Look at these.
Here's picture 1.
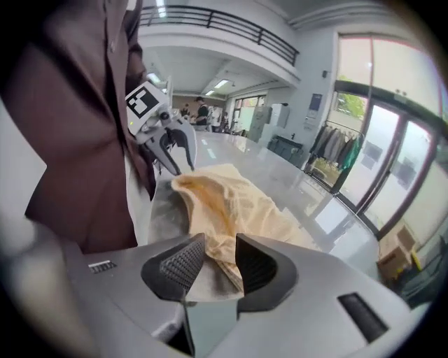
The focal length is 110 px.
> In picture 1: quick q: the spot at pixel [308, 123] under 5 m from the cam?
yep
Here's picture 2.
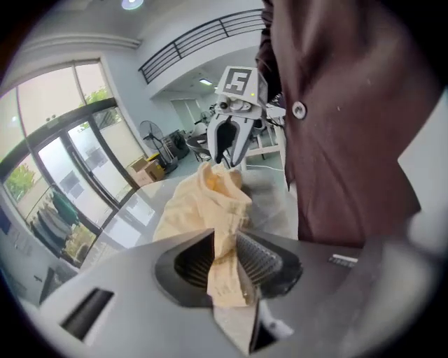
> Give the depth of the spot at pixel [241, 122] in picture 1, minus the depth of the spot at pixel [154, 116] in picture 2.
2.07 m
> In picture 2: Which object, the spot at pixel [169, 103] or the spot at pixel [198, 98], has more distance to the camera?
the spot at pixel [198, 98]
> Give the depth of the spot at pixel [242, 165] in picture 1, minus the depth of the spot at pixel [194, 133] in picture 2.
-1.87 m
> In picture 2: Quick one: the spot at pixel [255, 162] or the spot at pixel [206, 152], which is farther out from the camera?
the spot at pixel [255, 162]
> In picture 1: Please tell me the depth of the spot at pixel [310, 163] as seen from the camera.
approximately 2.18 m
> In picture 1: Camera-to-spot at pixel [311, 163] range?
approximately 2.15 m
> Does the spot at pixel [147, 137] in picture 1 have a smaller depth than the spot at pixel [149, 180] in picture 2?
yep
